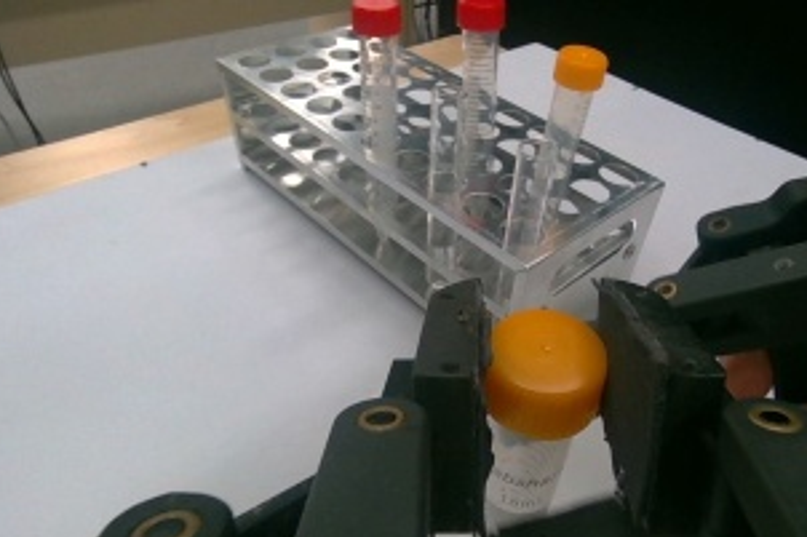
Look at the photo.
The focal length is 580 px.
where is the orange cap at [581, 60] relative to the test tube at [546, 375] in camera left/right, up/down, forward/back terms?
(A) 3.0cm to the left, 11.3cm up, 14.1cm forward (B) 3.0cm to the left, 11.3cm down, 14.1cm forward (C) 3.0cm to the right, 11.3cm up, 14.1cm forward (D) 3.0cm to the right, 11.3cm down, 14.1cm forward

(C)

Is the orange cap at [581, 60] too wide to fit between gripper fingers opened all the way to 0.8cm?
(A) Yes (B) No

(A)

